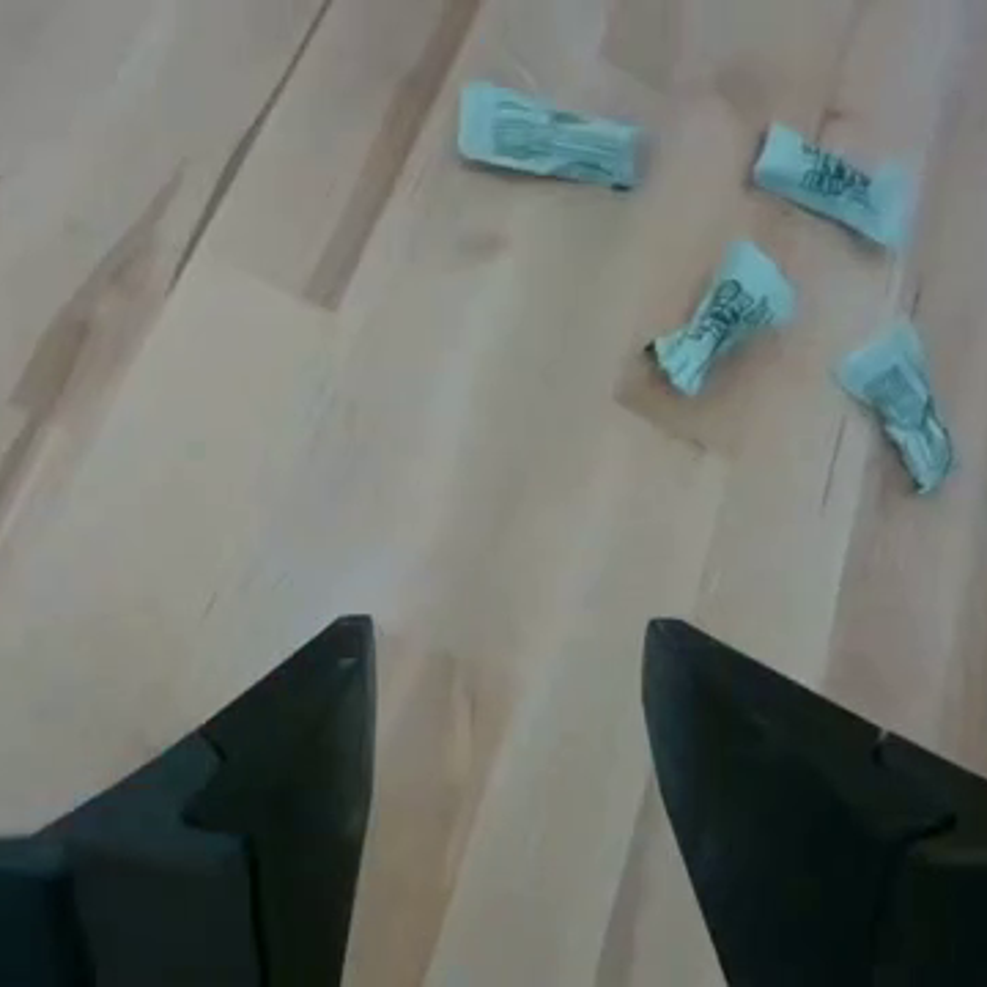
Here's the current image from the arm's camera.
Question: From the wrist cam's point of view, where is the pale green Stevia sachet at (749, 297) relative to the gripper's aim, horizontally and vertically in inches? Use signs: + is right and down.
Answer: (3.6, -0.8)

Question: Estimate how much forward motion is left before the fingertips draw level with the pale green Stevia sachet at (749, 297). (Unit: inches)
Answer: 7.5

